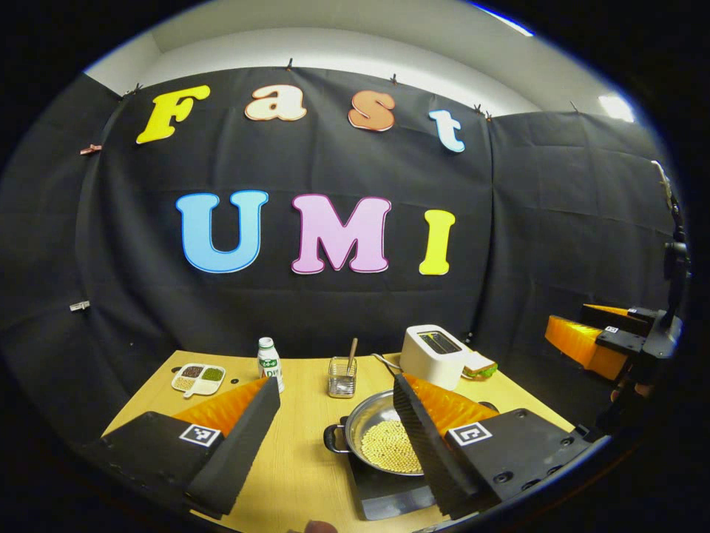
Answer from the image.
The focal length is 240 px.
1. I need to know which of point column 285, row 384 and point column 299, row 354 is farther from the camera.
Point column 299, row 354.
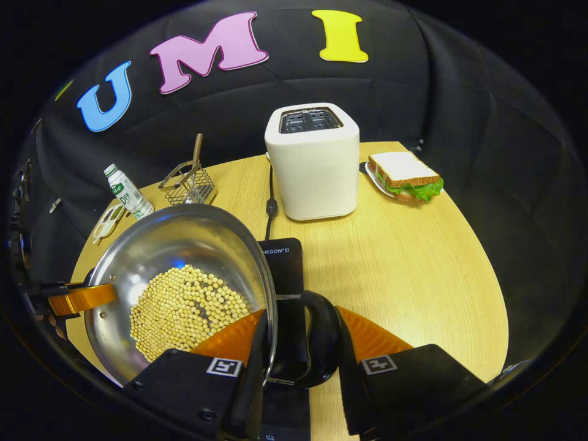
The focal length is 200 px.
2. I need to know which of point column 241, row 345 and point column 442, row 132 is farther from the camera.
Point column 442, row 132.
